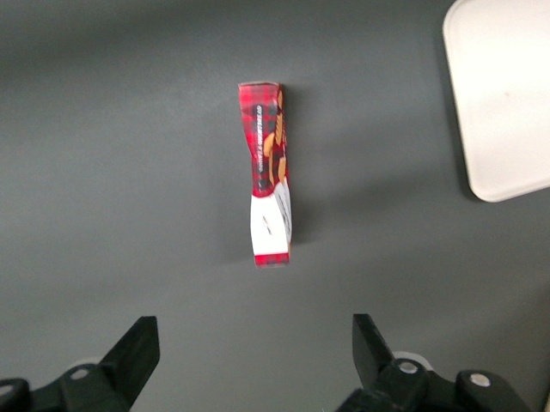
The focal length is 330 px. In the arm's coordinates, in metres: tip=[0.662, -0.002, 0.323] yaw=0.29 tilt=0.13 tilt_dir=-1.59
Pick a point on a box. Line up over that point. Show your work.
Box: pixel (268, 172)
Going straight down, the gripper lands at: (272, 201)
Offset right in the image: about -0.004 m
Offset up in the image: about 0.032 m
Image right, in the arm's axes = (cos(yaw), sin(yaw)) = (cos(0.29), sin(0.29)) = (0.958, 0.286)
Image up, in the arm's axes = (-sin(yaw), cos(yaw)) = (-0.286, 0.958)
Move = offset right * image right + offset up * image up = -0.004 * (0.958, 0.286) + 0.032 * (-0.286, 0.958) = (-0.013, 0.030) m
Goal = tip + move = (0.662, -0.002) + (-0.013, 0.030) = (0.649, 0.028) m
Distance to move = sqrt((-0.013)^2 + 0.030^2) = 0.033 m
Lined up before the move (within 0.02 m)? 0.033 >= 0.02, so no
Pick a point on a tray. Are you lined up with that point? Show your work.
Tray: pixel (503, 94)
Going straight down, the gripper lands at: (272, 201)
Offset right in the image: about 0.293 m
Offset up in the image: about 0.114 m
Image right, in the arm's axes = (cos(yaw), sin(yaw)) = (cos(0.29), sin(0.29)) = (0.958, 0.286)
Image up, in the arm's axes = (-sin(yaw), cos(yaw)) = (-0.286, 0.958)
Move = offset right * image right + offset up * image up = 0.293 * (0.958, 0.286) + 0.114 * (-0.286, 0.958) = (0.248, 0.193) m
Goal = tip + move = (0.662, -0.002) + (0.248, 0.193) = (0.910, 0.191) m
Distance to move = sqrt(0.248^2 + 0.193^2) = 0.314 m
Lined up (within 0.02 m)? 0.314 >= 0.02, so no
